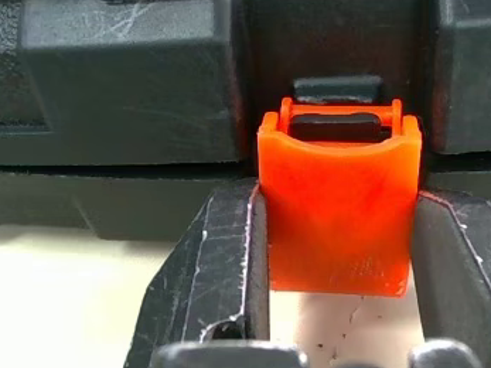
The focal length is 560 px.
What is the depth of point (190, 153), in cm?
10.3
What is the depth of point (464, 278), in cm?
7.1
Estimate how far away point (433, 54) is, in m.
0.09
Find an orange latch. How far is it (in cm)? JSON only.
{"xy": [340, 164], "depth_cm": 9.2}
